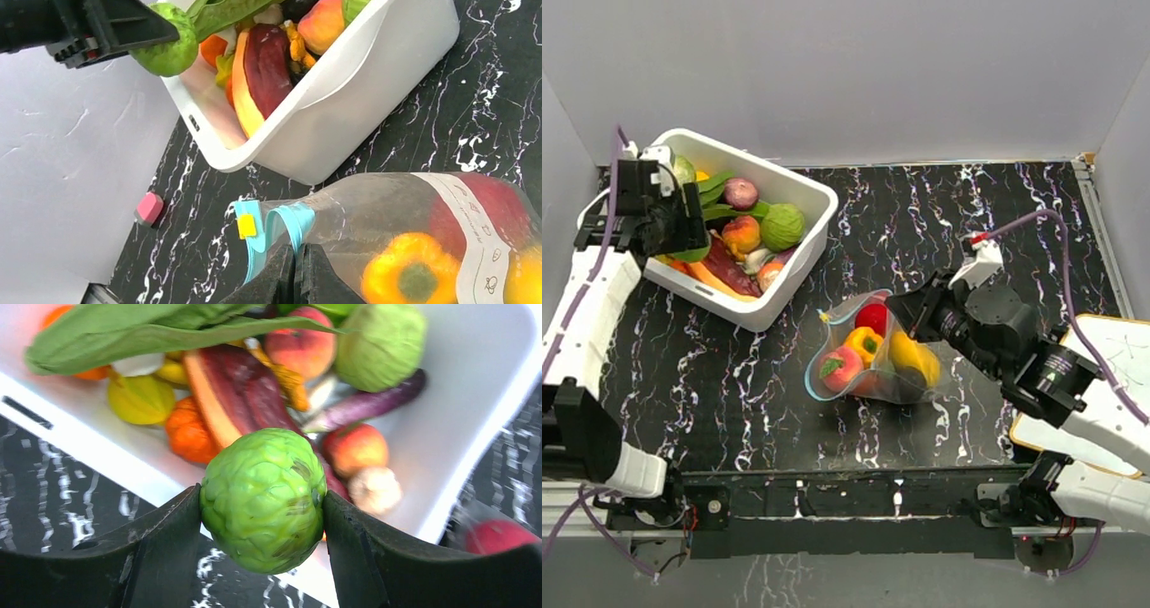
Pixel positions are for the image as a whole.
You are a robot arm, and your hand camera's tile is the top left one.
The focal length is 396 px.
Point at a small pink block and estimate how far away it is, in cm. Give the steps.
Pixel: (149, 209)
Edges: (140, 224), (157, 195)
Size in the image = sqrt((157 - 140)**2 + (224 - 195)**2) = 34 px
Physical size ~ 5.6 cm
Depth = focal length * physical size / size in the image = 396 * 5.6 / 34 = 65.2 cm
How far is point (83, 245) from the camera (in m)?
0.712
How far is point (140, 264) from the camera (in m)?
0.674
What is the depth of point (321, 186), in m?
0.497
